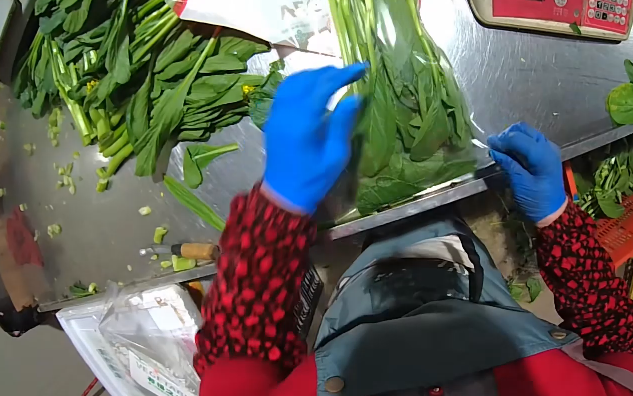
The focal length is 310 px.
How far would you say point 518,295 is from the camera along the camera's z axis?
1185 millimetres

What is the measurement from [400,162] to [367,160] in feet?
0.121

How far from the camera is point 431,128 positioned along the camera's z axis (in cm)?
30.0

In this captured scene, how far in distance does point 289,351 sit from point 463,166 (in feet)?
0.931

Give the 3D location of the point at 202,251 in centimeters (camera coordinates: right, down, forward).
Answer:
(-17.5, 8.2, 44.3)

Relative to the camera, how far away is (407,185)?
1.134 ft

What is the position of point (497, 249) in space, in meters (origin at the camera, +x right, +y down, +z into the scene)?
(0.741, 0.217, 1.098)

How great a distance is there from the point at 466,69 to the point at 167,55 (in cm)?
42.3

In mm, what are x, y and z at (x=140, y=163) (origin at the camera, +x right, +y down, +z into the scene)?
(-269, -51, 412)

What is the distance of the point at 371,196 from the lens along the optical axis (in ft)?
1.177

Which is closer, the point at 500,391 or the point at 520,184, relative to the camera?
the point at 500,391

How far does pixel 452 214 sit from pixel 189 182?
0.619m

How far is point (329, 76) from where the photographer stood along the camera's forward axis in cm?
24.1

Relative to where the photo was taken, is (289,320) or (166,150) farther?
(166,150)

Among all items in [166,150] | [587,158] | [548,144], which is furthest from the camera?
[587,158]

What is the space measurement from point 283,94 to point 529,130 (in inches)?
9.76

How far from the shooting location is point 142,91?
383 mm

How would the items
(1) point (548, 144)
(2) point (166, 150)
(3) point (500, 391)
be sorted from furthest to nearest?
1. (2) point (166, 150)
2. (1) point (548, 144)
3. (3) point (500, 391)

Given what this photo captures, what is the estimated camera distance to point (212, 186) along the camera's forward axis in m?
0.449

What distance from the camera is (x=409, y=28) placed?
277 mm

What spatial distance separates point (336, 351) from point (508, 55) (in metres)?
0.411

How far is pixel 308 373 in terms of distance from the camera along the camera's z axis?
0.227 meters

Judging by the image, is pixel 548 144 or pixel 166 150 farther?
pixel 166 150
